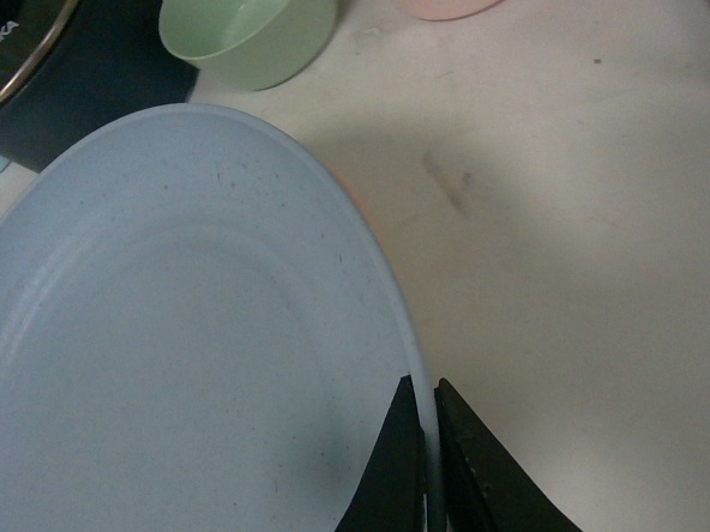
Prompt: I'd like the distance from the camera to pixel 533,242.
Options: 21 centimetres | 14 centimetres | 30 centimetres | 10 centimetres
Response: 21 centimetres

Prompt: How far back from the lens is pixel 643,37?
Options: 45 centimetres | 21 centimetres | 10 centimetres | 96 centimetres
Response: 21 centimetres

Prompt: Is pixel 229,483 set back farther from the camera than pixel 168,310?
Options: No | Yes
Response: No

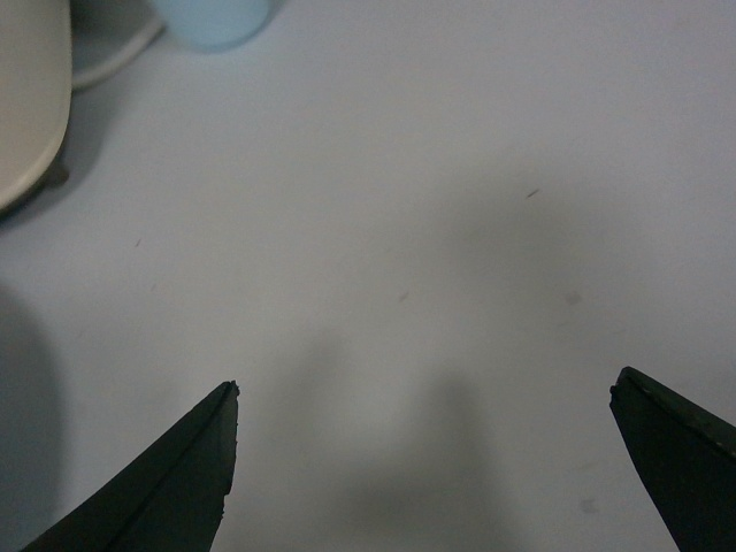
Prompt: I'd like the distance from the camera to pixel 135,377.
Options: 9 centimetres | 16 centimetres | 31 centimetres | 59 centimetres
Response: 16 centimetres

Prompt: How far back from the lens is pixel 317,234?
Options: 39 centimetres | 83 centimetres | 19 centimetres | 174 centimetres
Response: 19 centimetres

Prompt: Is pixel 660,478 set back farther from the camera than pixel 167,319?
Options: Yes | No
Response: No

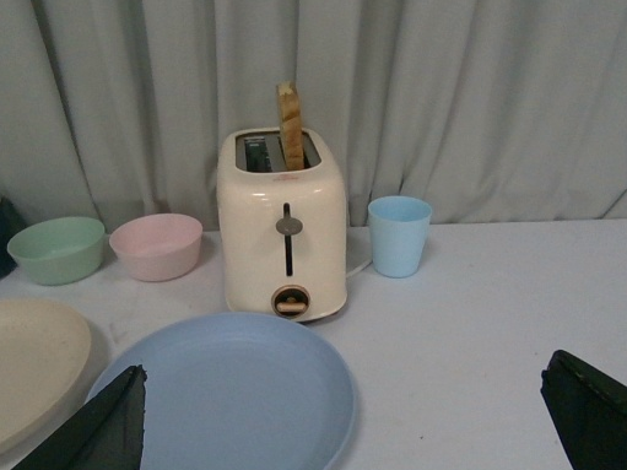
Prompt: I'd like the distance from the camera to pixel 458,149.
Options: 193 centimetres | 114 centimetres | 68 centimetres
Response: 68 centimetres

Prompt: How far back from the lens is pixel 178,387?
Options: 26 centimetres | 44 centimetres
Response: 44 centimetres

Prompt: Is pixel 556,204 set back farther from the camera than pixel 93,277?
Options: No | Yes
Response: Yes

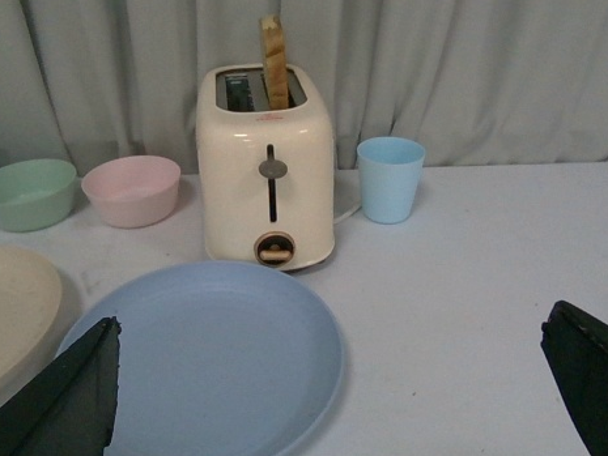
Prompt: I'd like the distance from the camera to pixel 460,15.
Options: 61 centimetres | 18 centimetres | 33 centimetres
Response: 61 centimetres

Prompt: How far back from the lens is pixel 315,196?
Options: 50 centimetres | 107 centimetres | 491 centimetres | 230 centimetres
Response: 50 centimetres

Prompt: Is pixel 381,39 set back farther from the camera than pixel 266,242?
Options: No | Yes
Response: Yes

